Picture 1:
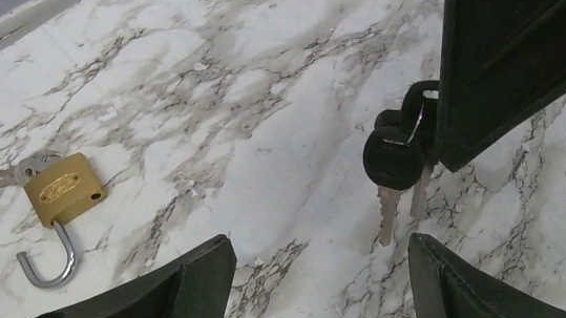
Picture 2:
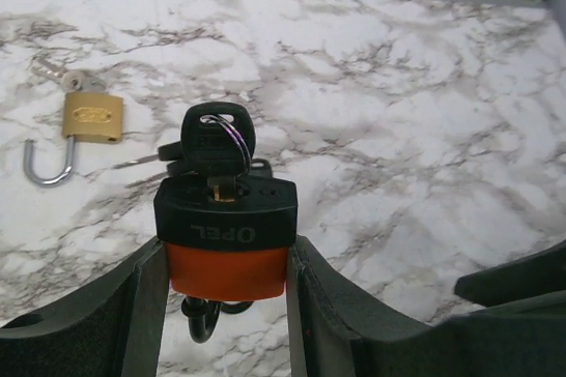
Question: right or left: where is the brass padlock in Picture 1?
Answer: Left.

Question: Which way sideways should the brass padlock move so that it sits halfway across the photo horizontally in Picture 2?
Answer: Right.

